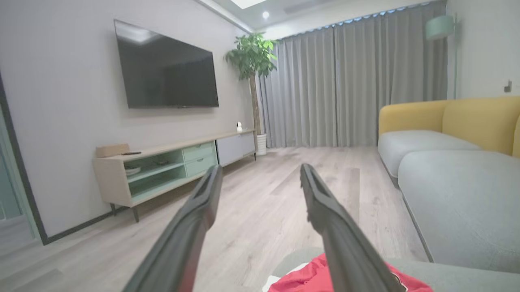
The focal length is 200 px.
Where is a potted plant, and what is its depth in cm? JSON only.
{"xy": [252, 61], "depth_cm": 304.4}
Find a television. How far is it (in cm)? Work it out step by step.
Location: (166, 73)
Edge pixels: (165, 36), (167, 107)
Size in pixels = √((167 − 165)² + (107 − 36)²) = 71 px
Real size ≈ 71.4 cm
Distance from the camera = focal length × real size ÷ size in pixels = 200 × 71.4 ÷ 71 = 201.1 cm
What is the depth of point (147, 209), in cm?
170.4
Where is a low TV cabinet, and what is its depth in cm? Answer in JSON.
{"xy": [162, 166], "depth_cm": 178.9}
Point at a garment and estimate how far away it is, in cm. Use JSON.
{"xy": [308, 280], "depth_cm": 31.4}
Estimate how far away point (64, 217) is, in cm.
136.4
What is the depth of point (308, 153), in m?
3.25
